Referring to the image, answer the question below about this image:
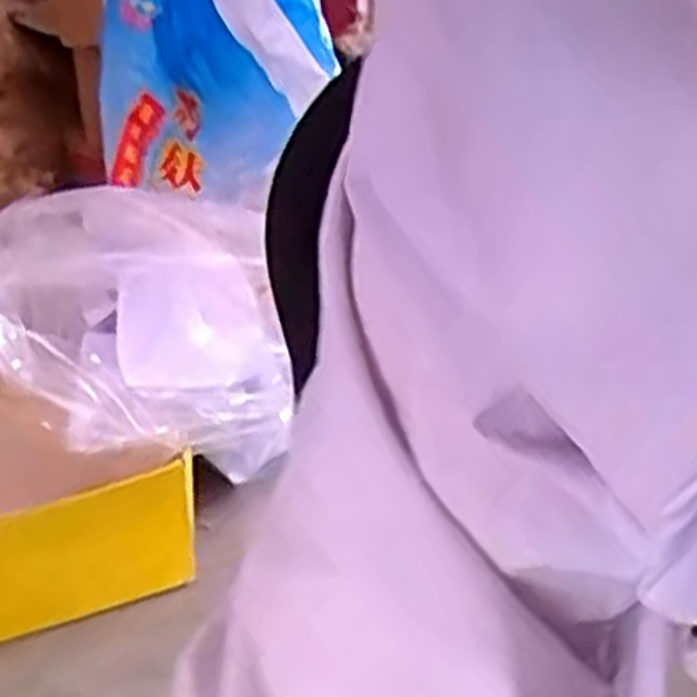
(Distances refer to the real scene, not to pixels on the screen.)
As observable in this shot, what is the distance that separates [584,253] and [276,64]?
1.085 meters

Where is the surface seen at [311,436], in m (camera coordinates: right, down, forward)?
(-0.011, 0.026, 0.331)

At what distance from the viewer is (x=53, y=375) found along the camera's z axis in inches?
36.38

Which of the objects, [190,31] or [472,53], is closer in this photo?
[472,53]

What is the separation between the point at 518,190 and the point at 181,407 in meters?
0.761

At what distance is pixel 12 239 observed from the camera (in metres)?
0.914

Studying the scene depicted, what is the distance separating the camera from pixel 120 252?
89.4 cm

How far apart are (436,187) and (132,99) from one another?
109.1 cm

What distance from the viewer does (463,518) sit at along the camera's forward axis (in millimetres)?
272

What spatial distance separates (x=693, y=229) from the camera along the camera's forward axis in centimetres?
18.9

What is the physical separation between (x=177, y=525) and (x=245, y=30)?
555 mm

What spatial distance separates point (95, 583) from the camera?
94.9cm

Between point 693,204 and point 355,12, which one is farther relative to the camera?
point 355,12

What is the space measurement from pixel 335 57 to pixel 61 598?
2.224 feet

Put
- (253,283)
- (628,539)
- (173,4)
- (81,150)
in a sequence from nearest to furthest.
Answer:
(628,539) < (253,283) < (173,4) < (81,150)

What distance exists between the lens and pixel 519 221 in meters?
0.200

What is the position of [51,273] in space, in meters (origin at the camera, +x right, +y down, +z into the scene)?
(-0.240, -0.060, 0.891)

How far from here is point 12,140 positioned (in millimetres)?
1590

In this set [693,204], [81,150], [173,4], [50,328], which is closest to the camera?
[693,204]

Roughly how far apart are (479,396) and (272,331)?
2.417ft

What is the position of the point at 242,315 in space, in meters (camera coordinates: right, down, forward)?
(-0.092, -0.028, 0.956)

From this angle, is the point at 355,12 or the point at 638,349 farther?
the point at 355,12

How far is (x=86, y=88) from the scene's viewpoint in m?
1.527
